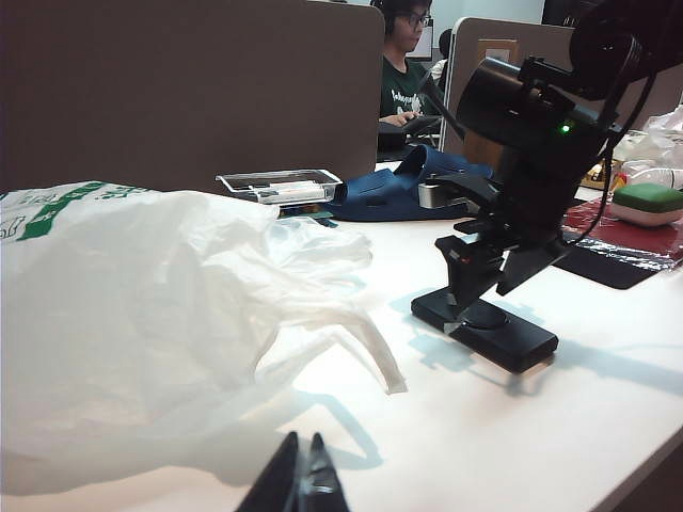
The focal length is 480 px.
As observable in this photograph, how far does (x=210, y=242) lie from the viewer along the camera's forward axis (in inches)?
11.80

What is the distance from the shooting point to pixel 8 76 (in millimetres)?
596

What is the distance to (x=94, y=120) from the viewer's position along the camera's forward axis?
0.670 metres

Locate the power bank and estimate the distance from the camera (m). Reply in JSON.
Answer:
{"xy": [490, 330], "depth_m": 0.477}

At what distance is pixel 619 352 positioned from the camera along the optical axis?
1.576ft

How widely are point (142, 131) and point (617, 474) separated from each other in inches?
27.60

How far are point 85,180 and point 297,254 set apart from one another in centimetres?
39.0

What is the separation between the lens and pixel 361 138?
95.8 centimetres

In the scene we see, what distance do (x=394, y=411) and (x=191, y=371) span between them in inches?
6.53

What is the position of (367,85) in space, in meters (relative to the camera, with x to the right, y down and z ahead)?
(0.032, -0.326, 0.922)

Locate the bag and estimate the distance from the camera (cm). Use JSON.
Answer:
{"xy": [139, 310], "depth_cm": 30.6}

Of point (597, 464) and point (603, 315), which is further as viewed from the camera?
point (603, 315)

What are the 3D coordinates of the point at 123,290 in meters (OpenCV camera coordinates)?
(-0.143, 0.021, 0.305)

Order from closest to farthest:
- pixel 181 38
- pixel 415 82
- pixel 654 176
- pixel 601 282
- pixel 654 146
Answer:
pixel 601 282, pixel 181 38, pixel 654 176, pixel 654 146, pixel 415 82

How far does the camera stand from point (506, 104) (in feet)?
1.255

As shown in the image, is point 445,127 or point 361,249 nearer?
point 361,249

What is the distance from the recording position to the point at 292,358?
352 mm

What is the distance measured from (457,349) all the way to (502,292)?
0.082 metres

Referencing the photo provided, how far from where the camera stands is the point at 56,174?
66.6cm
